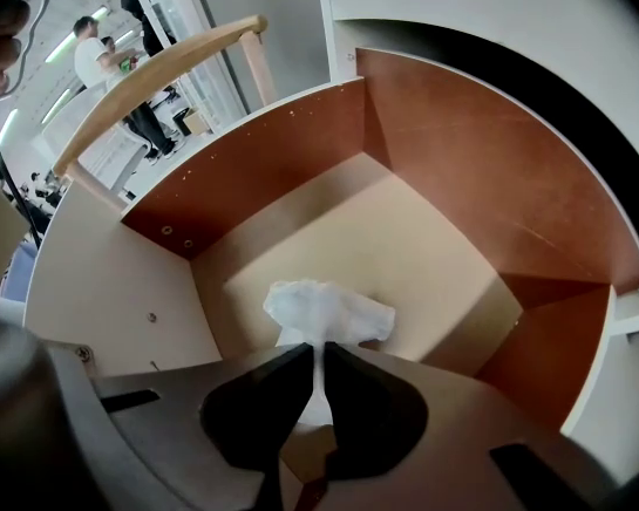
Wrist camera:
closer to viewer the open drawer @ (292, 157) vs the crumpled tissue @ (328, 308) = The crumpled tissue
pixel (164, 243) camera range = 16cm
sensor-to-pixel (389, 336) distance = 14cm
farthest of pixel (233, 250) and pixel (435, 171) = Pixel (233, 250)
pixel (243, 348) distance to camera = 15cm
